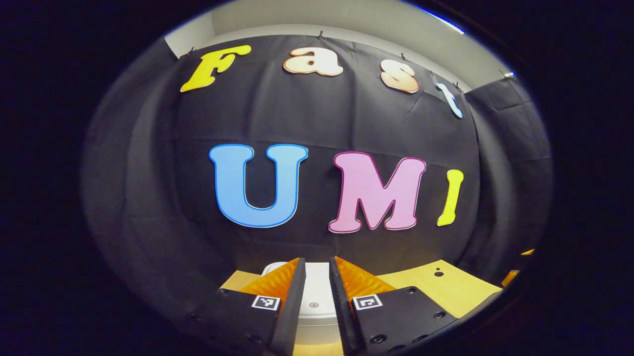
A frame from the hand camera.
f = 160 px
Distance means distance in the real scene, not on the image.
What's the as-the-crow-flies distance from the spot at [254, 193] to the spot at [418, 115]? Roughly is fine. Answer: 0.69 meters.
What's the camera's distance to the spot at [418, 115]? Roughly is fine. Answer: 0.48 meters.
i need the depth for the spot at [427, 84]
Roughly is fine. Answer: 0.46 meters.
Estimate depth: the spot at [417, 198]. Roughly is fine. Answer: 0.50 meters.
